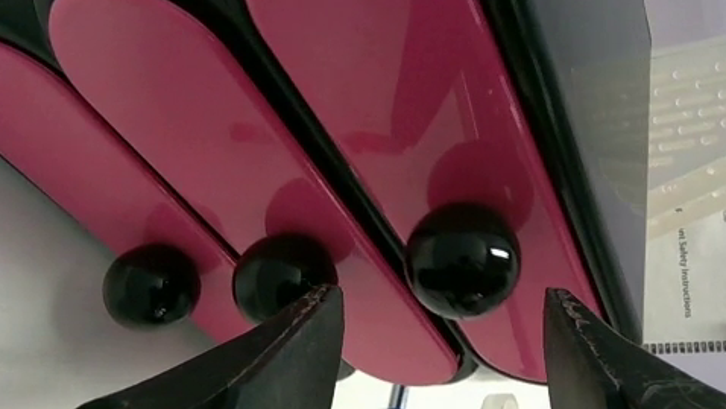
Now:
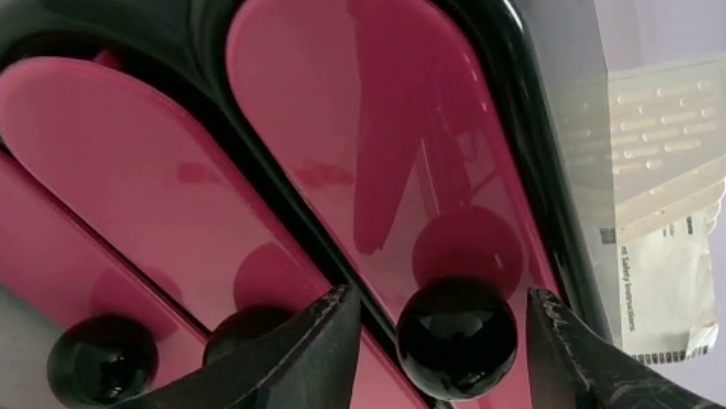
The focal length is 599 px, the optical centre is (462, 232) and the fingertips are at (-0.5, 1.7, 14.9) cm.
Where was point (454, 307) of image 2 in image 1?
[459, 227]
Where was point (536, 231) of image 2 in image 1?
[543, 168]
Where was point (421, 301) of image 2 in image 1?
[429, 223]
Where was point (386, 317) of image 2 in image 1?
[398, 241]
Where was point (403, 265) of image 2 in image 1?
[415, 190]
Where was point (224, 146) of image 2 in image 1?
[248, 72]
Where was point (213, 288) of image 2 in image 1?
[248, 218]
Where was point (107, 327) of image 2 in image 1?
[155, 255]
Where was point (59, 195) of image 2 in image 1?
[110, 121]
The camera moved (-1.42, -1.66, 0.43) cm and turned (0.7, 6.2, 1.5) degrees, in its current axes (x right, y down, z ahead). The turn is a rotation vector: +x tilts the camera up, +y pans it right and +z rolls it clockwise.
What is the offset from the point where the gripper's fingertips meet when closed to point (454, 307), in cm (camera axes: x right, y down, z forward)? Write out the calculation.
In image 1: (459, 227)
Lens distortion: small
Corrected for the turn = (459, 227) rotated by (-0.7, -6.2, -1.5) degrees = (394, 235)
Disparity in y = 235 − 307 = -72 px
Pixels from centre = 235 − 232 = 3 px
Depth = (focal length × move down − pixels from centre × move ahead) ÷ disparity = (599 × (-1.66) − 3 × 0.43) ÷ (-72) = (-994.34 − 1.29) ÷ (-72) = -995.63 ÷ (-72) = 13.8 cm
Right of the camera = (x − centre x) × depth ÷ focal length = (454 − 462) × 13.8 ÷ 599 = -0.2 cm
Down from the camera = (y − centre y) × depth ÷ focal length = (307 − 232) × 13.8 ÷ 599 = 1.7 cm
Offset = (right, down, depth) − fingertips = (-0.2, 1.7, 13.8) − (-0.5, 1.7, 14.9) = (0.3, 0.0, -1.1) cm
Between the fingers? yes
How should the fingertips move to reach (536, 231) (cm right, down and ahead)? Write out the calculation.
In image 1: (543, 168)
Lens distortion: small
Corrected for the turn = (543, 168) rotated by (-0.7, -6.2, -1.5) degrees = (476, 175)
Disparity in x = 476 − 536 = -60 px
Pixels from centre = 476 − 462 = 14 px
Depth = (focal length × move right − pixels from centre × move ahead) ÷ disparity = (599 × (-1.42) − 14 × 0.43) ÷ (-60) = (-850.58 − 6.02) ÷ (-60) = -856.6 ÷ (-60) = 14.3 cm
Right of the camera = (x − centre x) × depth ÷ focal length = (536 − 462) × 14.3 ÷ 599 = 1.8 cm
Down from the camera = (y − centre y) × depth ÷ focal length = (231 − 232) × 14.3 ÷ 599 = 0.0 cm
Offset = (right, down, depth) − fingertips = (1.8, 0.0, 14.3) − (-0.5, 1.7, 14.9) = (2.3, -1.7, -0.6) cm
Between the fingers? maybe
